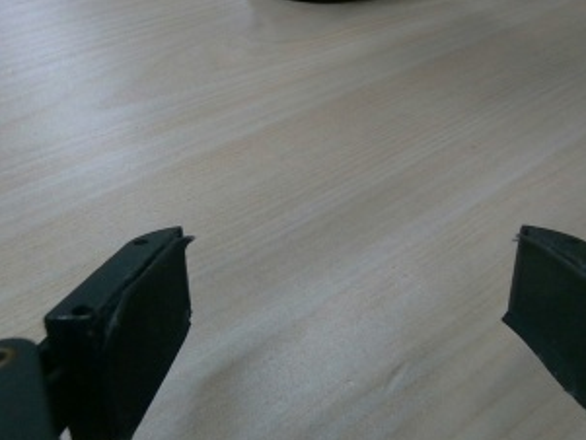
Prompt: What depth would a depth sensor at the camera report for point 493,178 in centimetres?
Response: 16.2

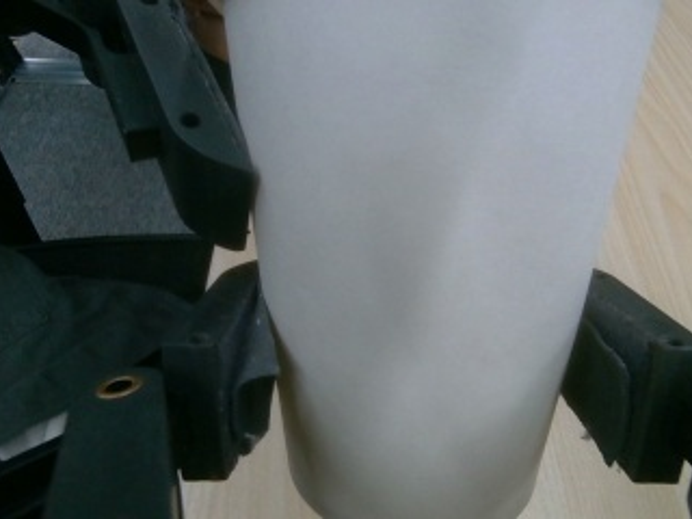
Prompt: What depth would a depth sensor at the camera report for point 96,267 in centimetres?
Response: 40.9

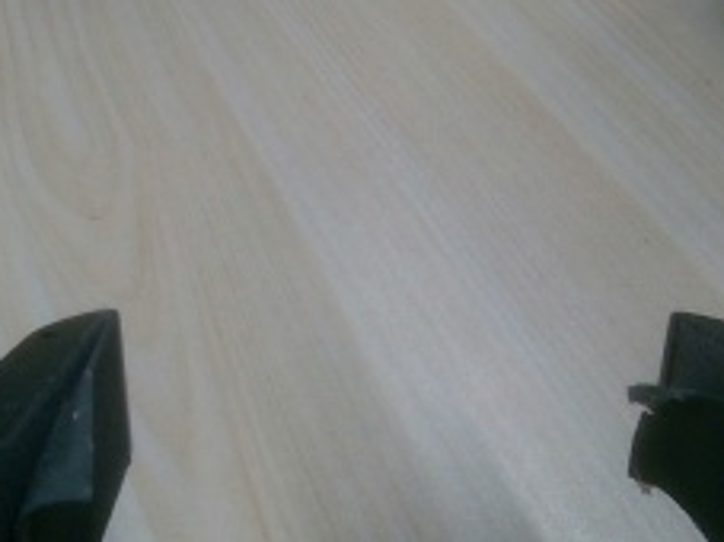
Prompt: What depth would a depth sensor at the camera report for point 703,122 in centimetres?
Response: 20.0

